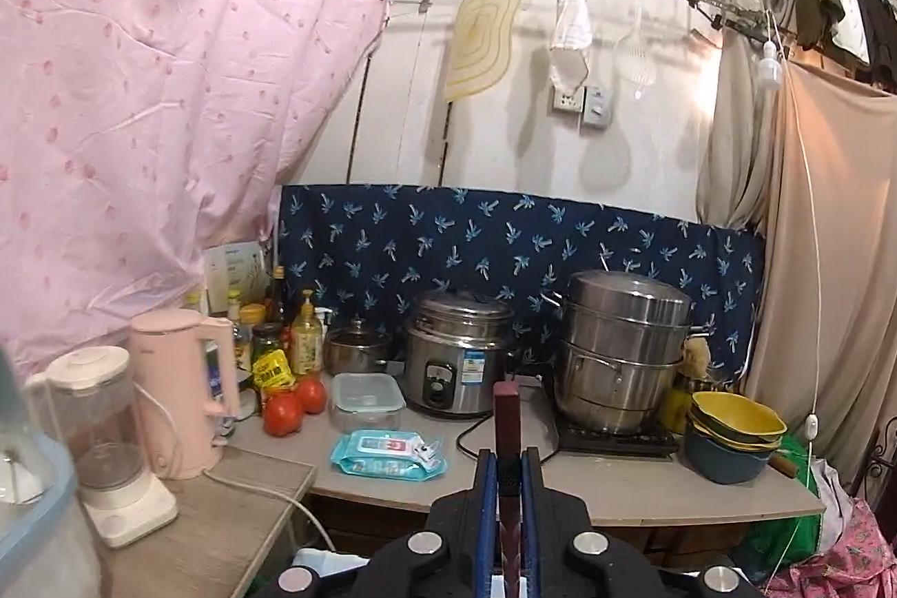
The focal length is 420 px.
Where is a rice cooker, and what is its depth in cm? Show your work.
Location: (456, 358)
Edges: (406, 348), (505, 361)
Apparent span = √((505 - 406)² + (361 - 348)²) = 100 px
Real span ≈ 22.3 cm
Depth = focal length · real span / apparent span = 420 · 22.3 / 100 = 93.7 cm
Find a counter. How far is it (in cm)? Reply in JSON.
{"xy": [645, 489], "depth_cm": 76.5}
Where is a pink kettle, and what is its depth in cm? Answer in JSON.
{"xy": [184, 386], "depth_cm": 48.6}
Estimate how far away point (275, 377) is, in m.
0.868
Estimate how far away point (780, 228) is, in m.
0.988
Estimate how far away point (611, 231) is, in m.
1.108
